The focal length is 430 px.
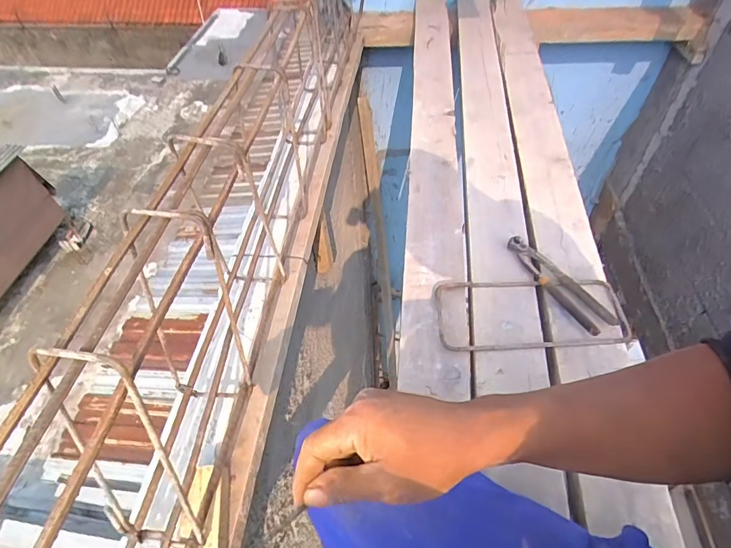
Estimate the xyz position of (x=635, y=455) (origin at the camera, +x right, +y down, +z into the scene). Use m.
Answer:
(0.195, 0.131, 0.313)

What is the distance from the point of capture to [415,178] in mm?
937

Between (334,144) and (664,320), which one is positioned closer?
(334,144)

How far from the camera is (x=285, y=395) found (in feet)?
3.085

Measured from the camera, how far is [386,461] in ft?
0.957

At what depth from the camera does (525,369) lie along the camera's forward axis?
66.2cm

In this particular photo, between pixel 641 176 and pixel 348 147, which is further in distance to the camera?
pixel 641 176

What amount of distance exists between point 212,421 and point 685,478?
59.0cm

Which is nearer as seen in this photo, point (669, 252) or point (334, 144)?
point (334, 144)

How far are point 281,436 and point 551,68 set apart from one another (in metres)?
1.567

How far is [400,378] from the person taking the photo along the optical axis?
66.4 centimetres

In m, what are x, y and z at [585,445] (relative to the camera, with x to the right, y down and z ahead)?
(0.157, 0.123, 0.310)

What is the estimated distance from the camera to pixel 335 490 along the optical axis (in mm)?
303

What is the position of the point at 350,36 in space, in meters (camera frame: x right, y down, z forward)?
(-0.047, -0.735, 1.343)

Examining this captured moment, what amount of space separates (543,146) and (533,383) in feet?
1.906

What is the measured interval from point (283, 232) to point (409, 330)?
0.372 m

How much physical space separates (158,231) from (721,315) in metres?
1.682

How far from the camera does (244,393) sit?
0.635 meters

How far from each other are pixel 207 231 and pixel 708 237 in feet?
5.434

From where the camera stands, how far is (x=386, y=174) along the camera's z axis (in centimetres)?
216.7

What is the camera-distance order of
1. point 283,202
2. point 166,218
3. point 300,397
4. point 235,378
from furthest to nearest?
point 300,397 > point 283,202 > point 235,378 > point 166,218

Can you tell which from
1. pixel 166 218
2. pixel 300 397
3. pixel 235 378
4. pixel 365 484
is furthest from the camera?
pixel 300 397

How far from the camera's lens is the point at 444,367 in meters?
0.660
